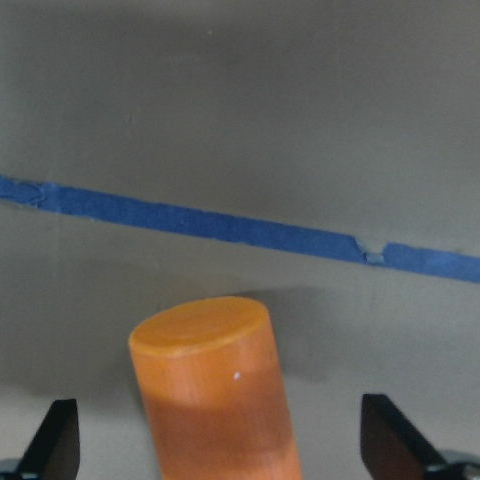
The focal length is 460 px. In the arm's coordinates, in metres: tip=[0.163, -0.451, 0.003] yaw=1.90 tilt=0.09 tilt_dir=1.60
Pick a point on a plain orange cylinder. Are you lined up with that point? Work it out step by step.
Plain orange cylinder: pixel (204, 355)
Spot straight below the gripper: (215, 407)
Gap right in the image: about -0.007 m
Gap up in the image: about 0.028 m
Image right, in the arm's axes = (cos(yaw), sin(yaw)) = (cos(1.90), sin(1.90)) = (-0.323, 0.946)
Image up, in the arm's axes = (-sin(yaw), cos(yaw)) = (-0.946, -0.323)
Move = gap right * image right + gap up * image up = -0.007 * (-0.323, 0.946) + 0.028 * (-0.946, -0.323) = (-0.024, -0.016) m
Target = tip + move = (0.163, -0.451) + (-0.024, -0.016) = (0.139, -0.467) m
Length of the move = sqrt((-0.024)^2 + (-0.016)^2) = 0.029 m
Lined up (within 0.02 m)? 0.029 >= 0.02, so no
